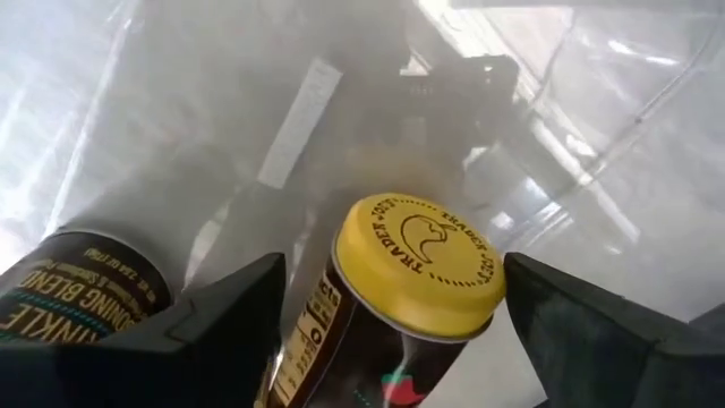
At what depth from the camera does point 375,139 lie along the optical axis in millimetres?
131

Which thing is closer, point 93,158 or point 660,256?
point 93,158

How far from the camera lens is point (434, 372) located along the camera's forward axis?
0.092 metres

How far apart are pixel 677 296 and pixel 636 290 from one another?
2.1cm

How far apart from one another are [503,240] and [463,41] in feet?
0.274

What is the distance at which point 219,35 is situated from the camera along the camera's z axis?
0.371ft

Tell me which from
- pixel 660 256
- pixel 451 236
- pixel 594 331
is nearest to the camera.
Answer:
pixel 594 331

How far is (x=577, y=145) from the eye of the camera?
13.9 cm

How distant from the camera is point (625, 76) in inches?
5.02

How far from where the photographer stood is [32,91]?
0.117 metres

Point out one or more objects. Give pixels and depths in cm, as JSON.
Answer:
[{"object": "dark-labelled jar", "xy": [79, 295], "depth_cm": 11.6}, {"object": "yellow lid", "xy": [419, 266], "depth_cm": 8.9}]

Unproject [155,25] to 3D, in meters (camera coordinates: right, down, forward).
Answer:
(-0.064, -0.055, 0.111)

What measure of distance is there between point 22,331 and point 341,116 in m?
0.113

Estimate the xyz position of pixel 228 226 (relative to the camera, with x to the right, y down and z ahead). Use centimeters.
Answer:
(-5.4, 0.7, 14.4)

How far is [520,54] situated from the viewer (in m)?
0.122

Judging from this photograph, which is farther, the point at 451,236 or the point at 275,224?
the point at 275,224

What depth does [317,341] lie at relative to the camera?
0.326 ft

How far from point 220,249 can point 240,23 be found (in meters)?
0.085
